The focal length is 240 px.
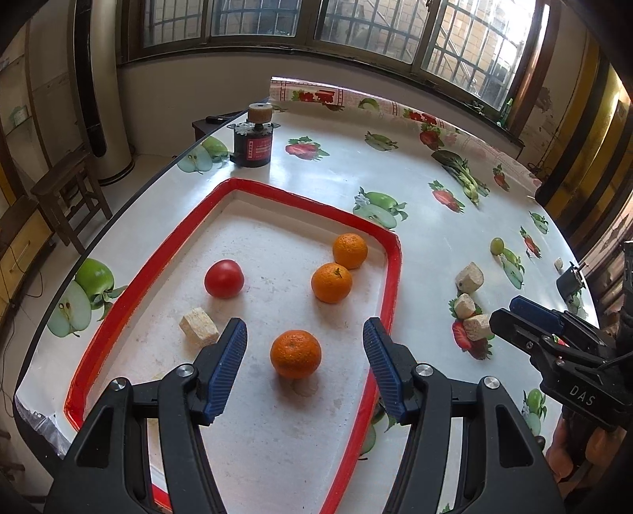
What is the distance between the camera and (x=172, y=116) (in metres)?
1.320

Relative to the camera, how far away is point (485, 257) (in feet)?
0.986

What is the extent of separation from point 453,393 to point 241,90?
61.68 inches

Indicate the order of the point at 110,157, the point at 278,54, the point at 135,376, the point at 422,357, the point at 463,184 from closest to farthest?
the point at 135,376
the point at 422,357
the point at 463,184
the point at 278,54
the point at 110,157

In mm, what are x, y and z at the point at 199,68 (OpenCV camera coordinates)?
(-639, -1165, 1046)

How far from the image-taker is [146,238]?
222mm

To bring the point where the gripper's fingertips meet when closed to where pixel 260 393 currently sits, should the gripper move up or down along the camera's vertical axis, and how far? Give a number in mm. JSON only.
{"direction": "down", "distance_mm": 65}

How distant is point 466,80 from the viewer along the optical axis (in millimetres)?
919

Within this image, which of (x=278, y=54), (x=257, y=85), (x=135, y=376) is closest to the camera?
(x=135, y=376)

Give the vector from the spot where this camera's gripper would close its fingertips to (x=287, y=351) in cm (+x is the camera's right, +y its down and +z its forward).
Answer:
(-1.1, 2.7, 2.6)

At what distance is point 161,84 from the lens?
3.657 ft

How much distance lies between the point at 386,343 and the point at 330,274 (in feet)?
0.366

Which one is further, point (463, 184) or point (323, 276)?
point (463, 184)

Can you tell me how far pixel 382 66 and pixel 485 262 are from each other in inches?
48.79

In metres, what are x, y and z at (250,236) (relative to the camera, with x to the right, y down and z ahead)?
(-0.056, -0.024, 0.250)

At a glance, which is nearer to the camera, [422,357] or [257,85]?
[422,357]

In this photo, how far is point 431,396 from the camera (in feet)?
0.197

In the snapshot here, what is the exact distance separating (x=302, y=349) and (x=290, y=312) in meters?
0.052

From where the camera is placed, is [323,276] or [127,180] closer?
[323,276]

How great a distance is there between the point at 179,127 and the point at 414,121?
1.591m

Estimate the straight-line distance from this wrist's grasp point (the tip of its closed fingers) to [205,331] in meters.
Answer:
0.079

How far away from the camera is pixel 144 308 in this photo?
0.180m

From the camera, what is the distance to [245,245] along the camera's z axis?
24.2 centimetres

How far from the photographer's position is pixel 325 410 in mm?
159

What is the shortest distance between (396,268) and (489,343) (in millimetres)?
157

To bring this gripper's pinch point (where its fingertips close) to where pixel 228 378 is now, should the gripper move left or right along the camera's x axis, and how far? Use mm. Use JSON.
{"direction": "left", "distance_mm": 29}

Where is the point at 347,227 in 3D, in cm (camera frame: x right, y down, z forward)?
(4.7, -3.5, 26.3)
